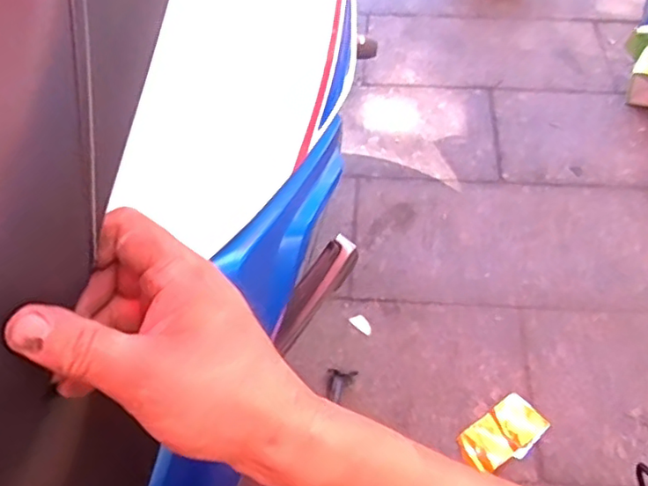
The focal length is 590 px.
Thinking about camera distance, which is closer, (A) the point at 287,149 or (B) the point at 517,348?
(A) the point at 287,149

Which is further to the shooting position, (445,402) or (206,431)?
(445,402)

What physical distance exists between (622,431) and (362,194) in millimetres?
648

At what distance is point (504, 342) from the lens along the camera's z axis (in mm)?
1013

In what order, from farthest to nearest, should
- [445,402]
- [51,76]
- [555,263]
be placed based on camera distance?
[555,263]
[445,402]
[51,76]

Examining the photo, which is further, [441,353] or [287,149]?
[441,353]

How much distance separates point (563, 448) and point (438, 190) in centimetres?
55.9

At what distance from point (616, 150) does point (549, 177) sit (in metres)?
0.181

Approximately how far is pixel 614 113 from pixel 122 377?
144.1 cm

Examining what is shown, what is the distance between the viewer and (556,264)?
1106mm

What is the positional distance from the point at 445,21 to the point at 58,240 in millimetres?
1584

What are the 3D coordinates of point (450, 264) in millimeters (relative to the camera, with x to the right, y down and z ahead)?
(244, 42, 1118)

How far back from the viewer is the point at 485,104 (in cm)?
139.6

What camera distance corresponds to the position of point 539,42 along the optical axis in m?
1.574

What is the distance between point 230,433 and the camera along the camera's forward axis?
268mm

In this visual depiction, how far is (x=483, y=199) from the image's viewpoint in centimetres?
120.0

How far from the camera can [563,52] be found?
1544 millimetres

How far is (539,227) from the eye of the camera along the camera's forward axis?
1152 millimetres

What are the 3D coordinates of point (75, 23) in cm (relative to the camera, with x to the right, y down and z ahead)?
(-10.6, -9.4, 25.8)

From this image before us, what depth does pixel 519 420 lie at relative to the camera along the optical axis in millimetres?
925

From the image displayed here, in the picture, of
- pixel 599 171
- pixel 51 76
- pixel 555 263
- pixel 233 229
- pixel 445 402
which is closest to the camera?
pixel 51 76

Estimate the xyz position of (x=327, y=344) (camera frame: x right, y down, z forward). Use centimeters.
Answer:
(0.7, 17.5, 100.8)

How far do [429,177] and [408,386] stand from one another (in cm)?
48.2
